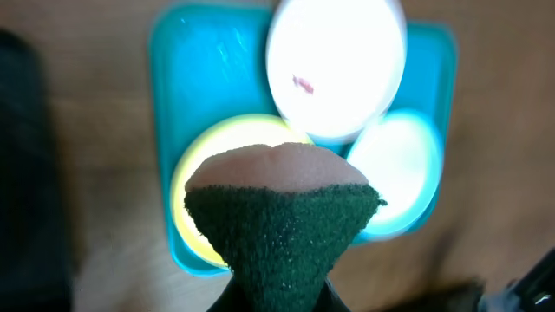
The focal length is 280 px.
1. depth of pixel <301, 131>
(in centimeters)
33.7 cm
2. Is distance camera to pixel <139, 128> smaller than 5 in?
no
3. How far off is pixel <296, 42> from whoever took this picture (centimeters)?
31.4 cm
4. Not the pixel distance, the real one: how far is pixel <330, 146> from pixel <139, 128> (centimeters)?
22.6 cm
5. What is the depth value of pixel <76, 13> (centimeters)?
24.6 cm
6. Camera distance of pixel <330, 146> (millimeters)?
368 mm
